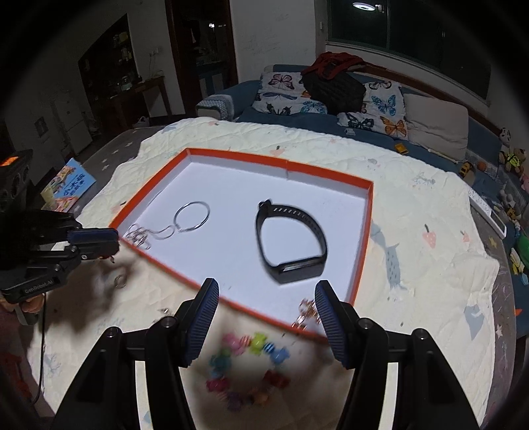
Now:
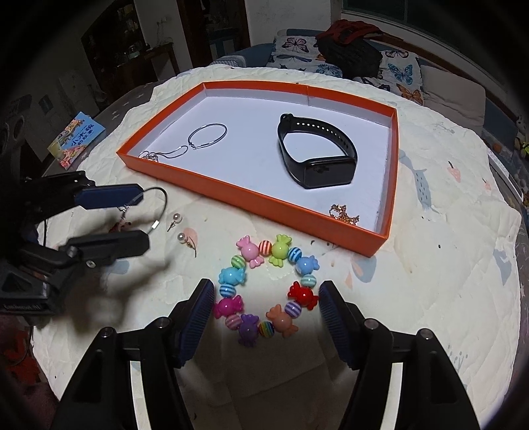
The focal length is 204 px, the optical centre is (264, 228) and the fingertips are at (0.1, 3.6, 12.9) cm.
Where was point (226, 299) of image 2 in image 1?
[217, 379]
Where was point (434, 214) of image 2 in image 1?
[401, 291]
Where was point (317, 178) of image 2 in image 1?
[290, 275]
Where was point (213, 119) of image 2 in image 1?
[197, 194]
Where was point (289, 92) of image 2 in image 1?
[269, 166]
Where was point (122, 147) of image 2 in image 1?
[113, 222]
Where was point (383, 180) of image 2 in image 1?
[352, 270]
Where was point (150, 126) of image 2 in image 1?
[138, 198]
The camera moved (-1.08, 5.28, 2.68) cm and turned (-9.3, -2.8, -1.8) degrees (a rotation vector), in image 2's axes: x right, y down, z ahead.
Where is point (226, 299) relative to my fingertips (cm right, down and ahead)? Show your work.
Same point in image 1: (217, 379)
Lens distortion: too large to triangulate
Depth ~ 11.2 cm
Right of the camera ~ -2.2 cm
Down from the camera ~ 4.1 cm
Offset = (right, down, depth) - fingertips = (-2.2, 4.1, 11.2) - (0.1, 3.6, 12.9) = (-2.3, 0.5, -1.7) cm
Would closing now pinch that exact spot? maybe
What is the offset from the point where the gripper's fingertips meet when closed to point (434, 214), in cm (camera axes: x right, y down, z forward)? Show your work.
Same point in image 1: (401, 291)
Lens distortion: too large to triangulate
Depth ~ 13.2 cm
Right of the camera ~ 14.9 cm
Down from the camera ~ -1.3 cm
Offset = (right, down, depth) - fingertips = (14.9, -1.3, 13.2) - (0.1, 3.6, 12.9) = (14.8, -4.9, 0.3) cm
Would closing now pinch that exact spot? no
